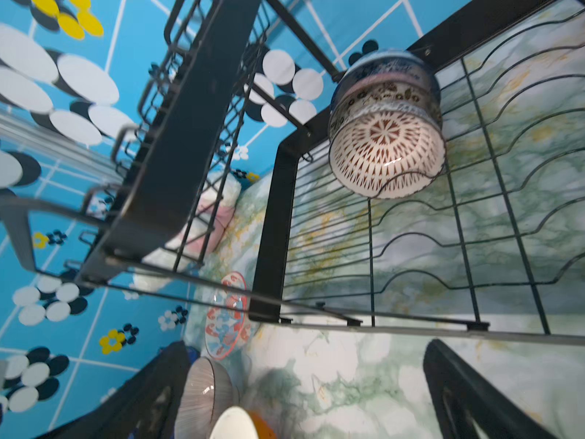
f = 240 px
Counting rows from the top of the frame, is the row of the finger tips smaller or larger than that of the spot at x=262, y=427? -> smaller
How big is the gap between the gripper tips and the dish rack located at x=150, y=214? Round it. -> about 7 cm
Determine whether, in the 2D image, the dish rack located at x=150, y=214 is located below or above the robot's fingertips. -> above
